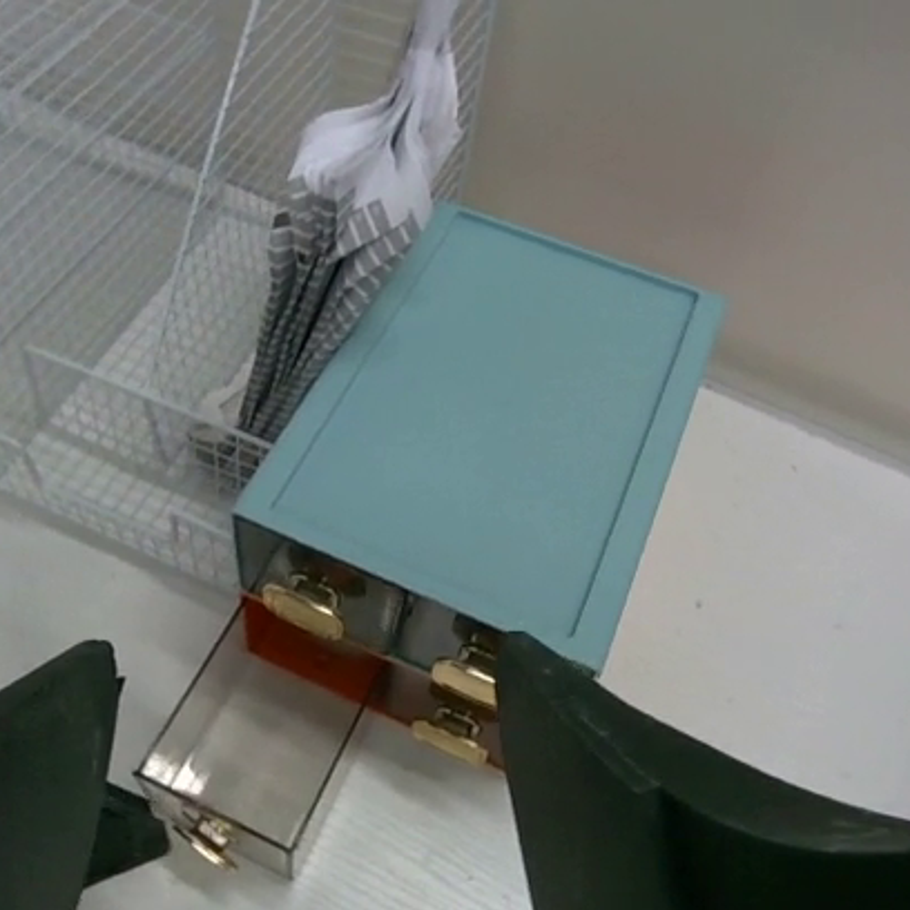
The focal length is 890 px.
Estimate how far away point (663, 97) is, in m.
0.511
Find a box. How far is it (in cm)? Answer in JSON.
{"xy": [489, 424], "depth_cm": 40.2}
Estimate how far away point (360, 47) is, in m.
0.555
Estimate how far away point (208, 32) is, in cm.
60.9
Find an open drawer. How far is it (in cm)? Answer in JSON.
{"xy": [255, 759], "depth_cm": 46.4}
